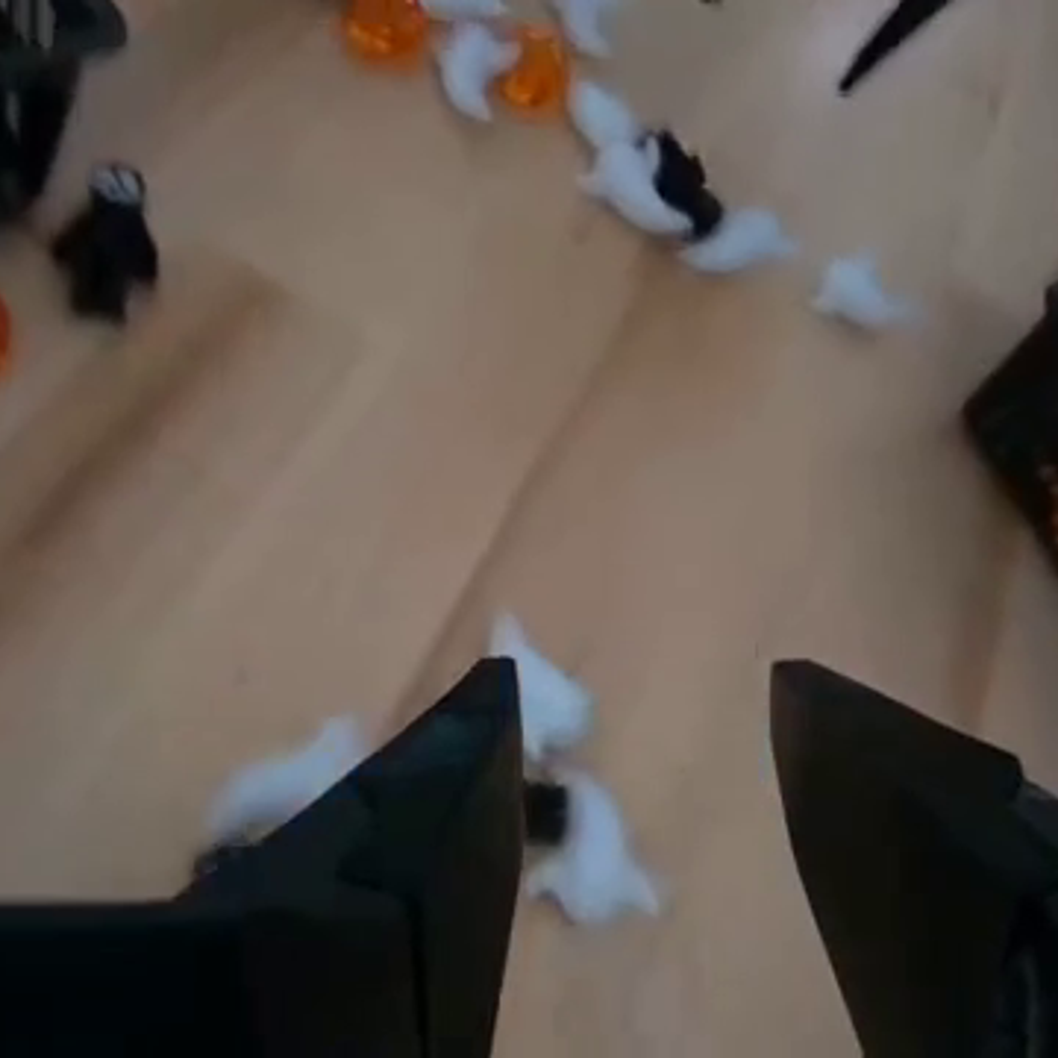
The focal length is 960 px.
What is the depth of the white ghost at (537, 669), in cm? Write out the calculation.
Actual size ≈ 2.8 cm
Endpoints: (522, 626), (566, 748)
Size in pixels = √((566 − 522)² + (748 − 626)²) = 130 px
Distance from the camera = focal length × actual size ÷ size in pixels = 960 × 2.8 ÷ 130 = 20.7 cm
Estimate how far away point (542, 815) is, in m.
0.194
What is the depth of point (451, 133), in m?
0.261
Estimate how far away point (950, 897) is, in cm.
6.7
